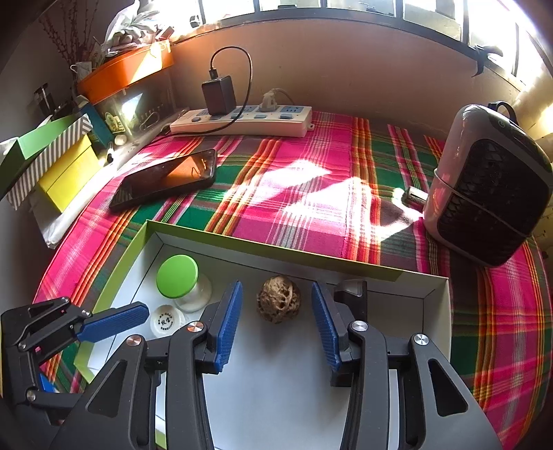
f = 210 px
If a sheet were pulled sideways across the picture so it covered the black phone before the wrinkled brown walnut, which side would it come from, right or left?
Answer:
left
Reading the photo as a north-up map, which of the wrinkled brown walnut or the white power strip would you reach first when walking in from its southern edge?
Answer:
the wrinkled brown walnut
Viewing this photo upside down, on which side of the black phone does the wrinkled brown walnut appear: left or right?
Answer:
left
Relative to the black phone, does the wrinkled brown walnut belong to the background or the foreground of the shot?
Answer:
the foreground
